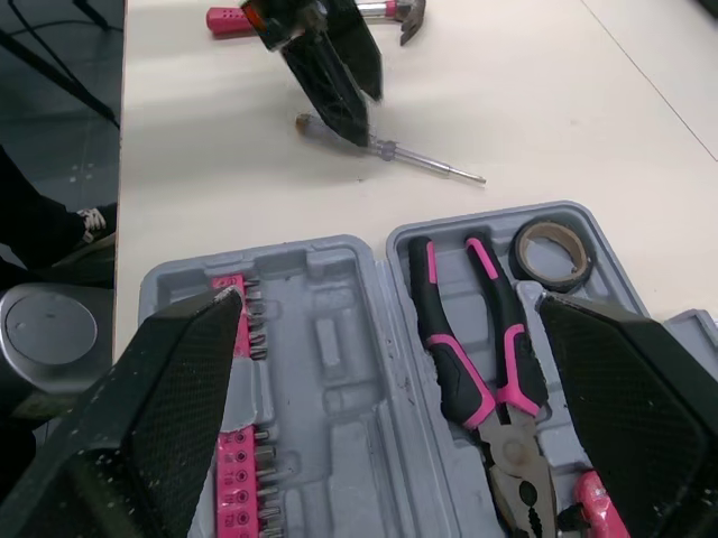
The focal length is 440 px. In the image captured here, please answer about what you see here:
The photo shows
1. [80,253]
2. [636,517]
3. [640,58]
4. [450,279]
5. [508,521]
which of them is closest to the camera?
[636,517]

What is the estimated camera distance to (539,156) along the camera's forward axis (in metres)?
0.288

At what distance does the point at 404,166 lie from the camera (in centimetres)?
28.5

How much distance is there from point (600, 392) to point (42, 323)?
1.092 feet

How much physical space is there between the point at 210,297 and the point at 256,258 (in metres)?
0.143

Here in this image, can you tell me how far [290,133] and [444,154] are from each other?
10.6cm

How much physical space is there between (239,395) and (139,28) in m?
0.339

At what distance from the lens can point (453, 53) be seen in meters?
0.342

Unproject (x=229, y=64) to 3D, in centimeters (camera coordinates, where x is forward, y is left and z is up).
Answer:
(34.2, 10.1, 16.2)

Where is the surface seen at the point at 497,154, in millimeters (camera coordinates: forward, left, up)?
(289, -91, 78)

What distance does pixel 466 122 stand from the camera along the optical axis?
0.997 feet

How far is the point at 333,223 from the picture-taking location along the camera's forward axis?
0.263m

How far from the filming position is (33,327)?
28.6 cm

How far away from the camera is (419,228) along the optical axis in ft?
0.776

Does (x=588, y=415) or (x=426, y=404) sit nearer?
(x=588, y=415)

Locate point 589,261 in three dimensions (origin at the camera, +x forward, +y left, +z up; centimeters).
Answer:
(23.0, -12.1, 0.5)

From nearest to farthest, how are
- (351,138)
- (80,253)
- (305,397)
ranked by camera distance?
(305,397)
(351,138)
(80,253)

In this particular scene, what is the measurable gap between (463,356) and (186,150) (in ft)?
0.740

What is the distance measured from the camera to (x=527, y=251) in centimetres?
24.0

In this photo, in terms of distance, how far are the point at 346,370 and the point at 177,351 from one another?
5.79 inches

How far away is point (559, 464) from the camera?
18.8 centimetres

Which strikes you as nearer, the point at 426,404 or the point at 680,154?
the point at 426,404

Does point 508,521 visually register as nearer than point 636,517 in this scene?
No
